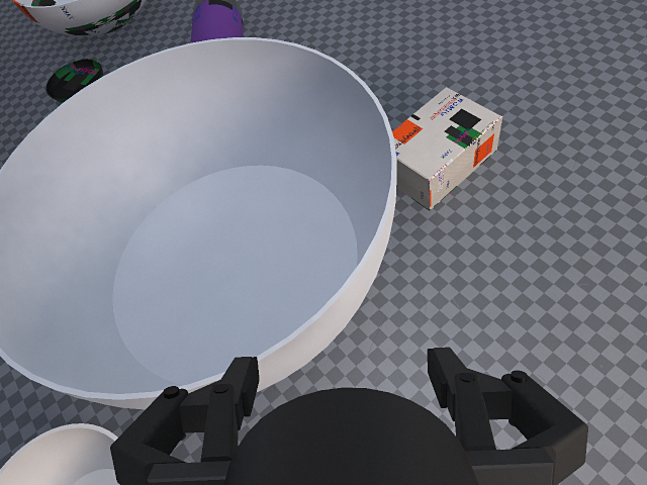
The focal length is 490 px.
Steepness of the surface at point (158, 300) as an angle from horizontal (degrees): 0
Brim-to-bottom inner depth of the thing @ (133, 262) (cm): 10
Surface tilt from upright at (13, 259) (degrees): 10
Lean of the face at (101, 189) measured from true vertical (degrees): 21
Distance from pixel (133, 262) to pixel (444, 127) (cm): 25
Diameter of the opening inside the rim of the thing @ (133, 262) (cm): 24
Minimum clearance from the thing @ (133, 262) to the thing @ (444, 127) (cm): 2
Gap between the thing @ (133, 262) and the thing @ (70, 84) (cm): 16
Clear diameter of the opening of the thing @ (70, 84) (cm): 6
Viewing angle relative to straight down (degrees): 34
